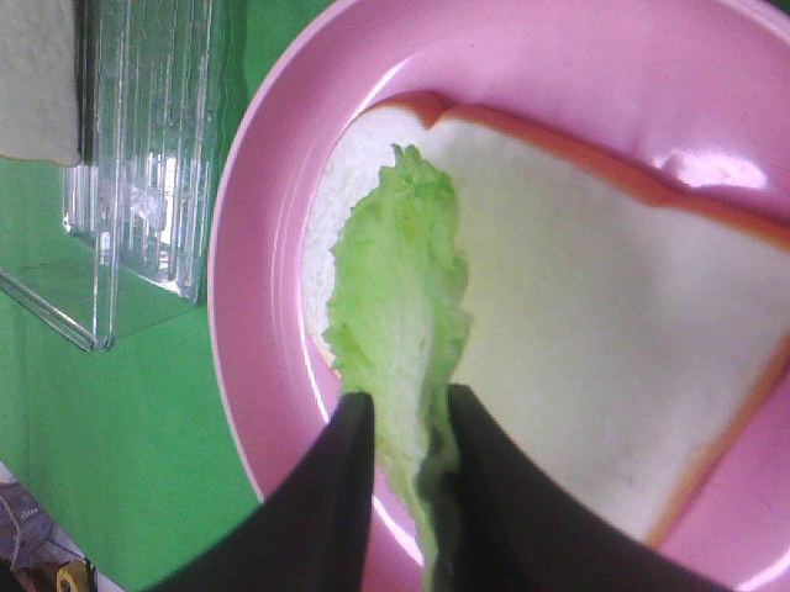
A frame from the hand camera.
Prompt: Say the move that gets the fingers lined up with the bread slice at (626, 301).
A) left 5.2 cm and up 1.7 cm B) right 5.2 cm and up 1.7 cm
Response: B)

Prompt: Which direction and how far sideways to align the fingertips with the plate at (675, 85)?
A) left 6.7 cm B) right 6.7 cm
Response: B)

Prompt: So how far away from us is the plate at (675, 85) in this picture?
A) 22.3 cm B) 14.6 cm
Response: B)

